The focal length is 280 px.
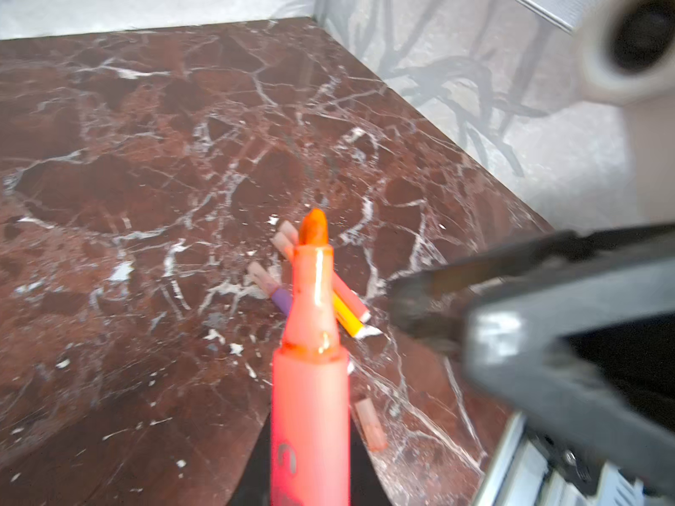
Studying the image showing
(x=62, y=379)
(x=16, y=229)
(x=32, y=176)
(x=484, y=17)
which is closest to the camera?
(x=62, y=379)

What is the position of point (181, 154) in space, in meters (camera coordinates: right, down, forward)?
(-0.193, -0.114, 0.332)

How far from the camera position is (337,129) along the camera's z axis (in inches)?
18.16

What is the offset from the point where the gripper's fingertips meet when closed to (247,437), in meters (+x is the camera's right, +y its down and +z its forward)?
(-0.061, 0.085, 0.125)

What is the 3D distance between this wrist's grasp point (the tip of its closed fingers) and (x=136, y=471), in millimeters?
183

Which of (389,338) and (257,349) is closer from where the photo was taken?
(257,349)

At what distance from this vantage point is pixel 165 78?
1.274ft

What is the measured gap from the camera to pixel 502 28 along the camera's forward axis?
19.90 inches

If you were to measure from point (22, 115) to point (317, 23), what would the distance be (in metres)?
0.58

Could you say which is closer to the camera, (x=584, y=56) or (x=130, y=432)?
(x=584, y=56)

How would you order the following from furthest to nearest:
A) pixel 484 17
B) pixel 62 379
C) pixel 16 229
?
pixel 484 17 → pixel 16 229 → pixel 62 379

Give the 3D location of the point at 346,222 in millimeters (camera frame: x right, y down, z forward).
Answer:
(10, -37, 367)

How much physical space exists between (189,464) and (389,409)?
17.0 cm

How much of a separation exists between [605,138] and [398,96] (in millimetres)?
337

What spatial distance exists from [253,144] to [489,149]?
1.545 feet

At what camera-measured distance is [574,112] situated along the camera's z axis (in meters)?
0.49

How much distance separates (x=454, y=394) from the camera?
299 mm

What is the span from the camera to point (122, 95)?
0.35 meters

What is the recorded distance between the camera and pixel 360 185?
41.0cm

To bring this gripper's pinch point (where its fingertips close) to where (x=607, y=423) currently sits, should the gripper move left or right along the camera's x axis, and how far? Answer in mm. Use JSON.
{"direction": "right", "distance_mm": 59}

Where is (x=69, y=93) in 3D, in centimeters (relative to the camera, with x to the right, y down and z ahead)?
(-33.1, -18.5, 32.0)

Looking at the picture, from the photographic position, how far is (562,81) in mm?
488

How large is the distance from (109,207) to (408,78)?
618mm

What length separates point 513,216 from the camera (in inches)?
19.51

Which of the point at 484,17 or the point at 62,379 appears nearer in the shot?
the point at 62,379

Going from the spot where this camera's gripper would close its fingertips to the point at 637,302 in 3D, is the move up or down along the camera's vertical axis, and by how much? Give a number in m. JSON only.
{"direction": "up", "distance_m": 0.042}

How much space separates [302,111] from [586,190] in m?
0.50
